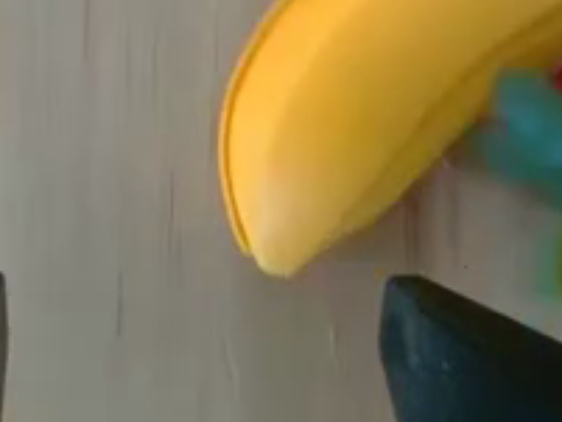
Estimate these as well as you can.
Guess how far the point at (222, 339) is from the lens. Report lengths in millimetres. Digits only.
170
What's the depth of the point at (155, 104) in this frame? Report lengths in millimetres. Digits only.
168
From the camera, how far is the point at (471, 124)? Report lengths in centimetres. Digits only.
14.9
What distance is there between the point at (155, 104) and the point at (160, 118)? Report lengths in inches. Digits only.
0.1
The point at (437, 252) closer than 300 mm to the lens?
yep
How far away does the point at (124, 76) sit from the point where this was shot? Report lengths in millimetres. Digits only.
168
